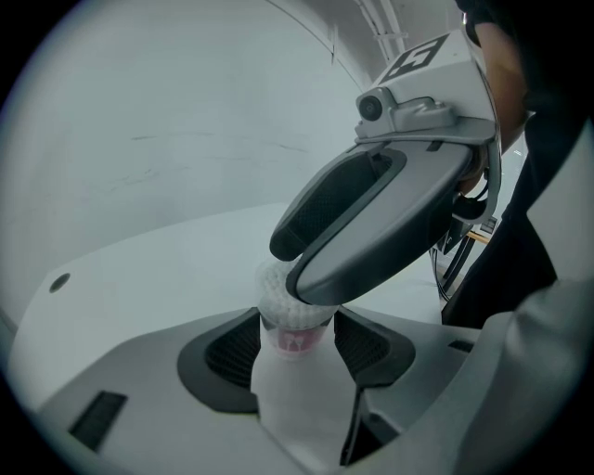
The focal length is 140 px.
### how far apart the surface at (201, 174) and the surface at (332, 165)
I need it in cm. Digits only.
62.9

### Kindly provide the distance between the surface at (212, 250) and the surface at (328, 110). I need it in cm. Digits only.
135.6

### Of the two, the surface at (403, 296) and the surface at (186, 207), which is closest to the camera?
surface at (403, 296)

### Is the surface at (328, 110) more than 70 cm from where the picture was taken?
yes

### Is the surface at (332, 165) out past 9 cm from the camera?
yes

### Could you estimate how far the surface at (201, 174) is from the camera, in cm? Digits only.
51.0

